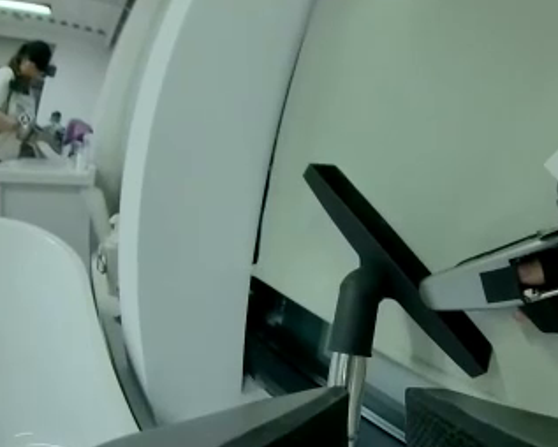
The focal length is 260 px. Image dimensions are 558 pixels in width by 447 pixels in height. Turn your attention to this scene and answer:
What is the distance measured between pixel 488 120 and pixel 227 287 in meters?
0.469

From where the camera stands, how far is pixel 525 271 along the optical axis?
98 millimetres

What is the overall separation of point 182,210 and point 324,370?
0.489 m

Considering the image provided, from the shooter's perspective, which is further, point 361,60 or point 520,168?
point 361,60

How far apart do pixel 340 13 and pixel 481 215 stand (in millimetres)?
391

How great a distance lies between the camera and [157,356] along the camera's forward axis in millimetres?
433

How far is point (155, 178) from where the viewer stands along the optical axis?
390mm

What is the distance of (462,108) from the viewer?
0.223 m

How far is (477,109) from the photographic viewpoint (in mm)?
209

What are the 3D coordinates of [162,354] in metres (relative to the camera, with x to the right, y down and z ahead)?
(-0.210, 0.212, 0.439)

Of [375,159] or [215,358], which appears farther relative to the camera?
[215,358]

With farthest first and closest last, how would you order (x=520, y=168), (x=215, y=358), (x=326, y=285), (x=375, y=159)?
(x=215, y=358) > (x=326, y=285) > (x=375, y=159) > (x=520, y=168)

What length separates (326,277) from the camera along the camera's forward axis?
0.362 metres

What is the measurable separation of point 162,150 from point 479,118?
1.299ft

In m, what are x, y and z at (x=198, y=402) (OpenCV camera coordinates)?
(-0.184, 0.343, 0.487)

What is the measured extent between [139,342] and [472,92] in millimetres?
574

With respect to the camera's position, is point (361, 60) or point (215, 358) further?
point (215, 358)

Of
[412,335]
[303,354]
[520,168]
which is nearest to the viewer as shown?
[520,168]

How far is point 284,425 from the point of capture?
7.0 centimetres

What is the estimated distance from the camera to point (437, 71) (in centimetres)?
24.7

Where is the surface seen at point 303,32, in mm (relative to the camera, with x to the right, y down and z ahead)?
(22, -343, 445)

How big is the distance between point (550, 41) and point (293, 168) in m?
0.374

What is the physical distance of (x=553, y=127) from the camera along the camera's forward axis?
150 mm
